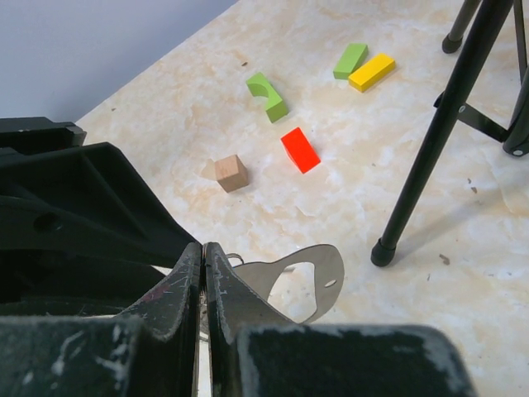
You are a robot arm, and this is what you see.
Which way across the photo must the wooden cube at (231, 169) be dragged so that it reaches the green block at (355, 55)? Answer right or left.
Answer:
Right
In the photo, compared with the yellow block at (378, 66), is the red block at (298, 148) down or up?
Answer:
Down
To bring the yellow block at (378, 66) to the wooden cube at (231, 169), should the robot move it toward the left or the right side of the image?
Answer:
Left
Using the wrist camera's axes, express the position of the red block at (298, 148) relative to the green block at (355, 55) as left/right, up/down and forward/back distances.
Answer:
Left 8.2 centimetres, down 12.4 centimetres, back 4.2 centimetres
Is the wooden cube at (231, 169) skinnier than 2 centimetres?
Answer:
No
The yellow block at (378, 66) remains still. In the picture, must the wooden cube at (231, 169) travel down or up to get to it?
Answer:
Up
